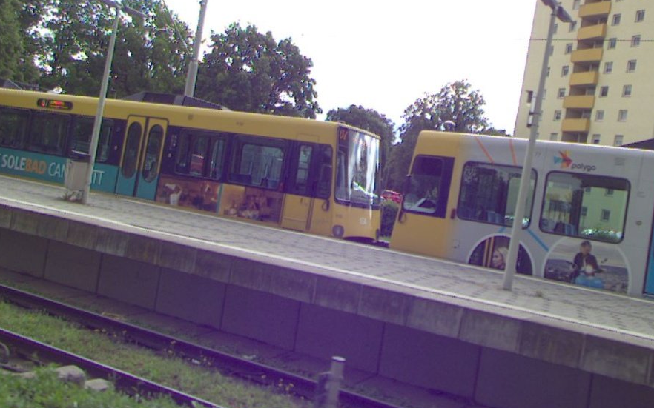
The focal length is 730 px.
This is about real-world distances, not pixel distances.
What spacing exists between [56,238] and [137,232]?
146 cm

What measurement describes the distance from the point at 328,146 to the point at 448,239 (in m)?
3.55

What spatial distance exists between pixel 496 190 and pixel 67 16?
211ft

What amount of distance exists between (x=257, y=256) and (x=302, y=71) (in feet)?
203

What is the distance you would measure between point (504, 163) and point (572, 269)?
7.66 ft

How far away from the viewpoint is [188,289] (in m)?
10.2

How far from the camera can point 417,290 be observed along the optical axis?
829 cm

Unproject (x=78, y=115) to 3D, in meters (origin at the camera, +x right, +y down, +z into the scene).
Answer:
(-6.78, -2.34, 20.28)

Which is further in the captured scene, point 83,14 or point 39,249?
point 83,14

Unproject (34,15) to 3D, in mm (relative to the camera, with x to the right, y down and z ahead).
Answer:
(-29569, -18435, 74869)

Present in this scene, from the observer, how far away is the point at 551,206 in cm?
1427

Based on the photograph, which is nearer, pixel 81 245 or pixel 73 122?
pixel 81 245

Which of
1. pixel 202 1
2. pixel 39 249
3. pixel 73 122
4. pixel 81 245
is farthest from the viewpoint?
pixel 202 1

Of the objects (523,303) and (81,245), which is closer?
(523,303)

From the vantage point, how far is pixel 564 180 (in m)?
15.7

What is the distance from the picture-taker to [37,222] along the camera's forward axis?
10.9m

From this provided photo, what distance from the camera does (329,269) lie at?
9.05 meters

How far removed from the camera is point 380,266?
1096cm

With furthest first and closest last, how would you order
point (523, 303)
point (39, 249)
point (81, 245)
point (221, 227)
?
1. point (221, 227)
2. point (39, 249)
3. point (81, 245)
4. point (523, 303)

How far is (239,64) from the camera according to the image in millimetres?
66772

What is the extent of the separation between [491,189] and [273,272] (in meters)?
9.16

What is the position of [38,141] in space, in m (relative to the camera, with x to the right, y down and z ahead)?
(-9.10, -1.90, 23.52)

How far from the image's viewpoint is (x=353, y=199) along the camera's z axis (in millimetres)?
16701
